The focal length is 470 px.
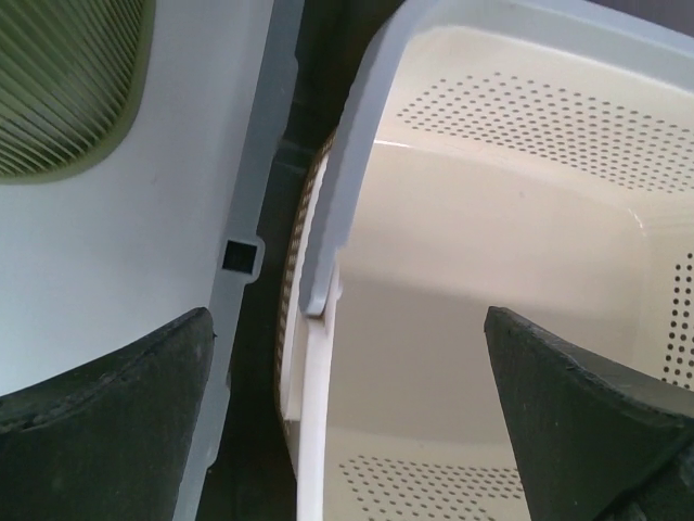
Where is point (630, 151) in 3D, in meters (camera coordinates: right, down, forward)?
(0.203, -0.078, 0.328)

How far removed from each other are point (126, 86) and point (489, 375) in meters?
0.364

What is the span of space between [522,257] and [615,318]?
0.118 metres

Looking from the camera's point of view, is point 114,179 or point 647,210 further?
point 647,210

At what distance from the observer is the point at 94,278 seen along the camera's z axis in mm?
328

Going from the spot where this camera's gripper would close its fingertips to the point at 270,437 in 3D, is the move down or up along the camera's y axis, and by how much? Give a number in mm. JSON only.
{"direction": "down", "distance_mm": 119}

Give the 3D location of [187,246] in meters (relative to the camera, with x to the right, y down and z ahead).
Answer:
(-0.117, -0.010, 0.343)

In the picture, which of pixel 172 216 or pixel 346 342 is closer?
pixel 172 216

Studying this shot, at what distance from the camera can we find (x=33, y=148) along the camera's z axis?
0.271 metres

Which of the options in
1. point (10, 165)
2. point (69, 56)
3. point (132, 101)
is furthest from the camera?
point (132, 101)

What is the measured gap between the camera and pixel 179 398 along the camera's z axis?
12.0cm

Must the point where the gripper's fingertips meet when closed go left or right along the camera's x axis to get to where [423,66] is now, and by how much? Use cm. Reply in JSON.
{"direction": "right", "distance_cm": 3.8}

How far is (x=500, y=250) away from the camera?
1.310ft

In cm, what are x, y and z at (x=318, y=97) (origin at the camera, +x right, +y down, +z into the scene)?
(-2.2, -12.6, 36.1)

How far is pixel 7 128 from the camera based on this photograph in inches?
9.62

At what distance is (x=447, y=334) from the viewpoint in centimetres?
39.8

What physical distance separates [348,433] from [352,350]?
0.069 m

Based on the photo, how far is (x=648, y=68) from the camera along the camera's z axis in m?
0.223

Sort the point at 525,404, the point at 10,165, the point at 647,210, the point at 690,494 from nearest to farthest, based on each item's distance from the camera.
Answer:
the point at 690,494, the point at 525,404, the point at 10,165, the point at 647,210

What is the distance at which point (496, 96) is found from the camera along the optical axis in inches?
10.67

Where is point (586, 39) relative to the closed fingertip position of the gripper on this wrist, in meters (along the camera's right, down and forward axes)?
(0.108, -0.119, 0.060)

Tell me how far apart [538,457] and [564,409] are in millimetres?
21

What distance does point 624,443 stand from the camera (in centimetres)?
7.4

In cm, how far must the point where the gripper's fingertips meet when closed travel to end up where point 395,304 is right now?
23.8

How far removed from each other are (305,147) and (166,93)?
0.106m

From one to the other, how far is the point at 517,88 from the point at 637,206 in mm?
248
